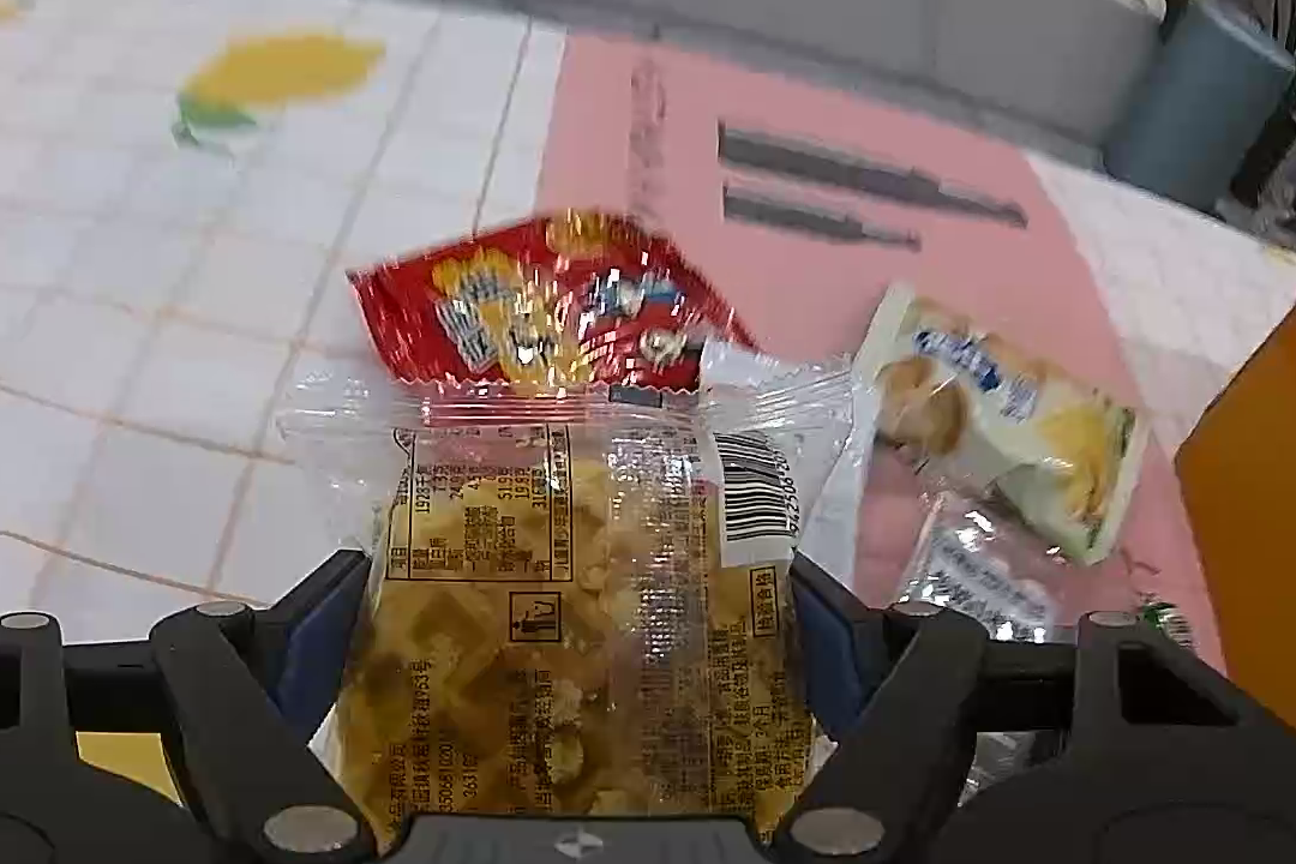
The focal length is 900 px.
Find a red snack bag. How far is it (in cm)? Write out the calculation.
Pixel: (570, 299)
Opposite edges: (360, 304), (723, 298)
Size in the image = √((723 - 360)² + (304 - 298)²) = 363 px
Physical size ≈ 12.5 cm
Distance = focal length · physical size / size in the image = 900 · 12.5 / 363 = 31.0 cm
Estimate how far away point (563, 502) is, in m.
0.14
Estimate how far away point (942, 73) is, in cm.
148.2
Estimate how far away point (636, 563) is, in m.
0.13
